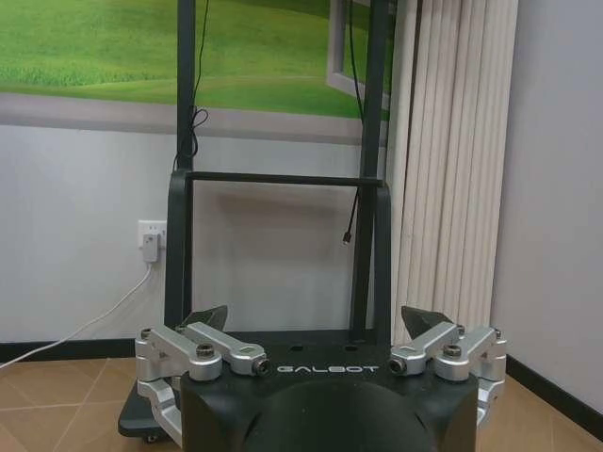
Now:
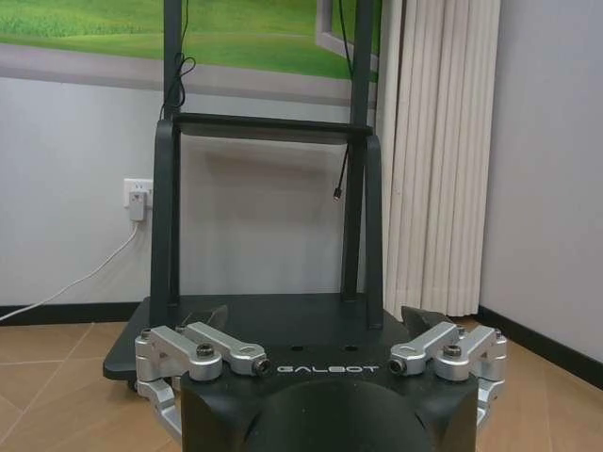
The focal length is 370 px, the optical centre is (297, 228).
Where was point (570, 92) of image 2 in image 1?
[584, 144]
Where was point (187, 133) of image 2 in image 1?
[199, 179]
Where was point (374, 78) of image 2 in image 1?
[385, 117]
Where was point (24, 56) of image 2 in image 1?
[44, 106]
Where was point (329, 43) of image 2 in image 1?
[340, 83]
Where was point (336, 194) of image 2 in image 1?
[346, 238]
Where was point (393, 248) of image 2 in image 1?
[402, 289]
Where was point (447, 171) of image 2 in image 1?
[457, 213]
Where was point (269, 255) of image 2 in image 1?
[280, 292]
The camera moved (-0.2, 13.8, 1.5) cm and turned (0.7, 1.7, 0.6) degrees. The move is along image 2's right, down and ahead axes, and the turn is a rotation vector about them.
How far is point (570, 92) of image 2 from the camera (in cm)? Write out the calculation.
Match in image 1: (584, 144)
Lens distortion: small
Corrected for the turn = (584, 144) rotated by (-0.7, -1.7, -0.6) degrees = (565, 148)
Shift in y = 148 - 92 = 56 px
Pixels from centre = 148 - 228 = -80 px
Depth = (focal length * move down - pixels from centre * move ahead) / shift = (370 * 13.8 - (-80) * 1.5) / 56 = (5106 - (-120)) / 56 = 5226 / 56 = 93.3 cm
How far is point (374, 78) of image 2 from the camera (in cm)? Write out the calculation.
Match in image 1: (385, 117)
Lens distortion: small
Corrected for the turn = (385, 117) rotated by (-0.7, -1.7, -0.6) degrees = (372, 122)
Shift in y = 122 - 78 = 44 px
Pixels from centre = 122 - 228 = -106 px
Depth = (focal length * move down - pixels from centre * move ahead) / shift = (370 * 13.8 - (-106) * 1.5) / 44 = (5106 - (-159)) / 44 = 5265 / 44 = 119.7 cm
